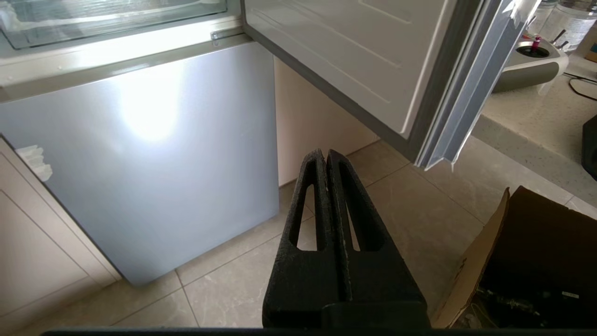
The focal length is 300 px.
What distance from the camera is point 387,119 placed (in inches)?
17.56

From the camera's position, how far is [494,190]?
4.649ft

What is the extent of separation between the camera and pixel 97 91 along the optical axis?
630mm

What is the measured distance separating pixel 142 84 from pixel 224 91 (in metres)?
0.20

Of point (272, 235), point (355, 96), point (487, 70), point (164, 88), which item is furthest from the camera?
point (272, 235)

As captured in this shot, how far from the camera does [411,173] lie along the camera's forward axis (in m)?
1.48

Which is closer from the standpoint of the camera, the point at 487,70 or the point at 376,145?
the point at 487,70

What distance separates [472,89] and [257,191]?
86.0cm

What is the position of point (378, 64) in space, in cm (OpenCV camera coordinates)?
(11.1, -14.6, 42.4)

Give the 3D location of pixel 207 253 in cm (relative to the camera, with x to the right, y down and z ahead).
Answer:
(-36.1, 33.2, 119.4)

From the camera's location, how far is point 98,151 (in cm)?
70.4

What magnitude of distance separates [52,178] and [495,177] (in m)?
1.71

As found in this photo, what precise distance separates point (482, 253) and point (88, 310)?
1.29 m

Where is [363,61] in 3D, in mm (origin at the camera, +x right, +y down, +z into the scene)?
(95, -158, 446)

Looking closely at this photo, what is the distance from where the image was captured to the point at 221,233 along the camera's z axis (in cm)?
114.7

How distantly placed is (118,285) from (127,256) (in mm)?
249

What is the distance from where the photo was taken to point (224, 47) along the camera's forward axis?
0.73 meters

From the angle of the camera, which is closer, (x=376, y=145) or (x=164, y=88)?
(x=164, y=88)

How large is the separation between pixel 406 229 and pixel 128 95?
111.3cm

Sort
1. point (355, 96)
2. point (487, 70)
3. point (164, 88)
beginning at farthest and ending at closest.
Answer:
point (164, 88)
point (355, 96)
point (487, 70)

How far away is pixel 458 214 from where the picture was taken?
1.33 metres

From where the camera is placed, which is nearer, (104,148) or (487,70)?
(487,70)

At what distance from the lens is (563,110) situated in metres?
0.47
